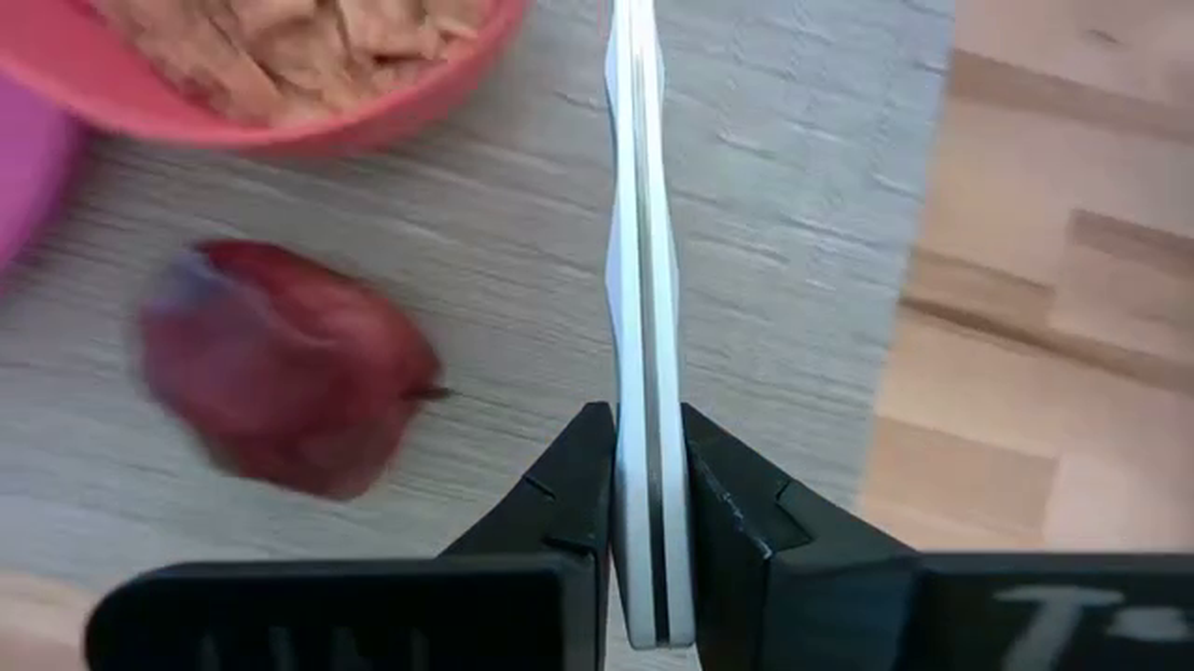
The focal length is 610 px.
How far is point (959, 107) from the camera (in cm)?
20.9
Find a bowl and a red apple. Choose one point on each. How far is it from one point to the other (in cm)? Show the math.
Bowl: pixel (68, 58), depth ≈ 15.0 cm
Red apple: pixel (288, 360), depth ≈ 14.4 cm
Gap across the image ≈ 9.5 cm
Depth gap = 15.0 − 14.4 = 0.6 cm
Distance = √(gap across the image² + depth gap²) = √(9.5² + 0.6²) = 9.5 cm
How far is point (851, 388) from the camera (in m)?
0.206
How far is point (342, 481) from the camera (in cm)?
15.1
